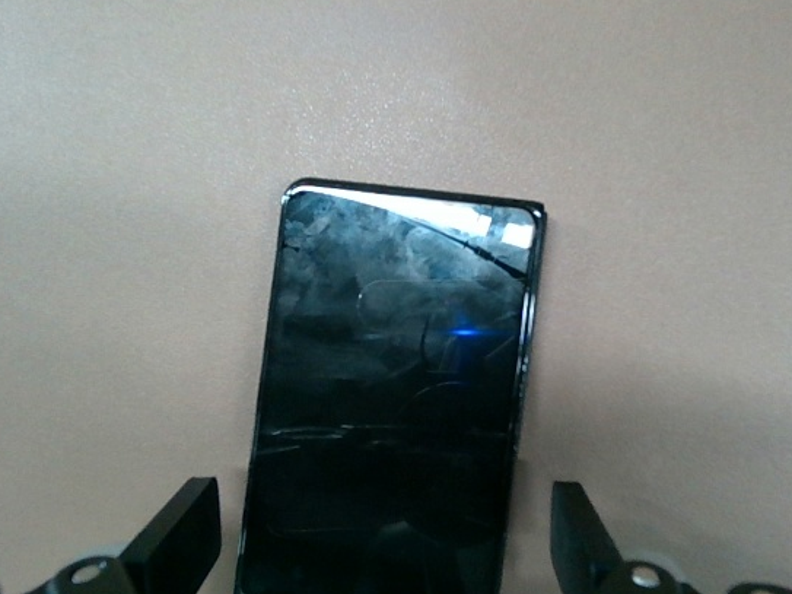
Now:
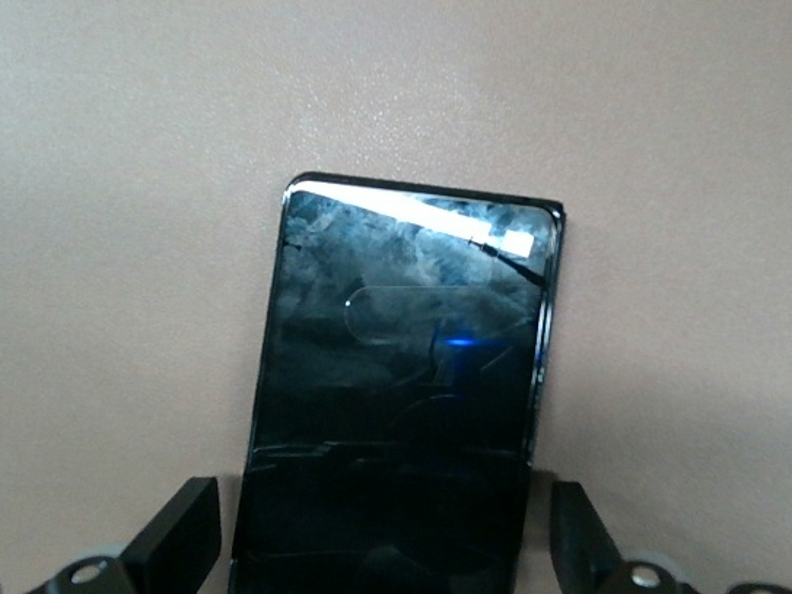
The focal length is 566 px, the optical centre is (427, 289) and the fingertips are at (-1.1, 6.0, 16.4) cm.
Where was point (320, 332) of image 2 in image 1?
[318, 328]
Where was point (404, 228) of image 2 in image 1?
[395, 229]
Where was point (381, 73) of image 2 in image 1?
[372, 82]
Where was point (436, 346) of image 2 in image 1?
[427, 340]
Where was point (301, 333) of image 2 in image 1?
[300, 329]
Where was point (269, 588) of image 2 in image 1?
[274, 572]
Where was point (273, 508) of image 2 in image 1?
[277, 494]
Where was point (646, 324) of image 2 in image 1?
[625, 316]
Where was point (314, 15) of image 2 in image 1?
[307, 28]
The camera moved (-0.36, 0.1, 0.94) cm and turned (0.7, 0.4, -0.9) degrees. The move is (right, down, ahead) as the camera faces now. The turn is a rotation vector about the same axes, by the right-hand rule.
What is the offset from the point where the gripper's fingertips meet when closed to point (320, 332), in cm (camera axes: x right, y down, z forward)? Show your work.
Same point in image 1: (318, 328)
Lens distortion: small
Corrected for the turn = (318, 328) rotated by (-0.7, -0.4, 0.9) degrees = (313, 333)
Disparity in x = 313 - 320 = -7 px, too small to triangulate
Depth by eye ~ 14.7 cm
Right of the camera = (x - centre x) * depth / focal length = (320 - 427) * 14.7 / 566 = -2.8 cm
Down from the camera = (y - centre y) * depth / focal length = (332 - 289) * 14.7 / 566 = 1.1 cm
Offset = (right, down, depth) - fingertips = (-2.8, 1.1, 14.7) - (-1.1, 6.0, 16.4) = (-1.7, -4.9, -1.7) cm
Between the fingers? no
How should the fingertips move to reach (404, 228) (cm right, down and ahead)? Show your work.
Same point in image 1: (395, 229)
Lens distortion: small
Corrected for the turn = (395, 229) rotated by (-0.7, -0.4, 0.9) degrees = (392, 235)
Disparity in x = 392 - 404 = -12 px
Pixels from centre = 392 - 427 = -35 px
Depth = (focal length * move right - pixels from centre * move ahead) / disparity = (566 * (-0.36) - (-35) * 0.94) / (-12) = (-203.76 - (-32.9)) / (-12) = -170.86 / (-12) = 14.2 cm
Right of the camera = (x - centre x) * depth / focal length = (404 - 427) * 14.2 / 566 = -0.6 cm
Down from the camera = (y - centre y) * depth / focal length = (228 - 289) * 14.2 / 566 = -1.5 cm
Offset = (right, down, depth) - fingertips = (-0.6, -1.5, 14.2) - (-1.1, 6.0, 16.4) = (0.5, -7.5, -2.2) cm
Between the fingers? no
